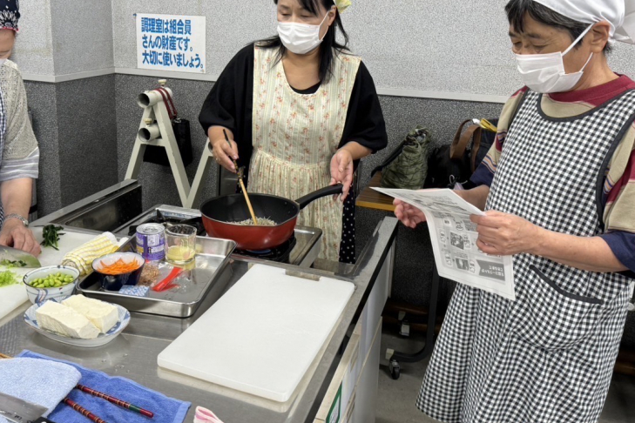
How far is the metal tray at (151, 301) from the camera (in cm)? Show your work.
Opposite edges: (84, 294), (233, 242)
Physical size ≈ 34.5 cm
Size in pixels = √((233 − 84)² + (294 − 242)²) = 158 px
Focal length ≈ 560 px
Distance from the camera = focal length × physical size / size in pixels = 560 × 34.5 / 158 = 122.3 cm
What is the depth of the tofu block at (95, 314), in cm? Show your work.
Opposite edges: (73, 295), (114, 326)
Physical size ≈ 9.8 cm
Size in pixels = √((114 − 73)² + (326 − 295)²) = 51 px
Distance from the camera = focal length × physical size / size in pixels = 560 × 9.8 / 51 = 107.6 cm
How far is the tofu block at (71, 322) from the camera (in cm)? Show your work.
Opposite edges: (35, 310), (100, 332)
Physical size ≈ 12.4 cm
Size in pixels = √((100 − 35)² + (332 − 310)²) = 69 px
Distance from the camera = focal length × physical size / size in pixels = 560 × 12.4 / 69 = 100.6 cm
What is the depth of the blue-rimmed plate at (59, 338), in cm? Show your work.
Opposite edges: (24, 320), (129, 321)
Physical size ≈ 19.7 cm
Size in pixels = √((129 − 24)² + (321 − 320)²) = 105 px
Distance from the camera = focal length × physical size / size in pixels = 560 × 19.7 / 105 = 105.1 cm
